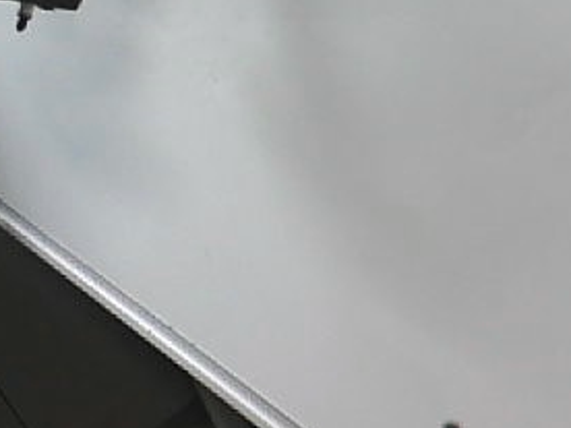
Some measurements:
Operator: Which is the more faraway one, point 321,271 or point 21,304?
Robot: point 21,304
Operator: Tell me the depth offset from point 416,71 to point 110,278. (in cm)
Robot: 20.7
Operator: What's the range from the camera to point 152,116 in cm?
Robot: 61.7
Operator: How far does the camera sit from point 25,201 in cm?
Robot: 73.5
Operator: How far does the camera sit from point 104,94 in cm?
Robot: 64.9
